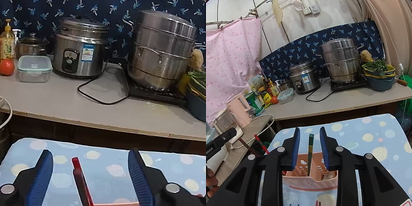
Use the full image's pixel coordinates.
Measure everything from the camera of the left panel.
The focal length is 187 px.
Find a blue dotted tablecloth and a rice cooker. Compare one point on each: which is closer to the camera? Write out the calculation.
Blue dotted tablecloth: at (113, 167), depth ≈ 46.9 cm
Rice cooker: at (79, 48), depth ≈ 76.3 cm
Comparison: 46.9 < 76.3
Closer to the camera: blue dotted tablecloth
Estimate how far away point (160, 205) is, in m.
0.07
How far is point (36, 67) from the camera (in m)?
0.73
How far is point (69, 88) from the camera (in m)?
0.76
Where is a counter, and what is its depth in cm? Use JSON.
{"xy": [89, 104], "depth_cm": 67.1}
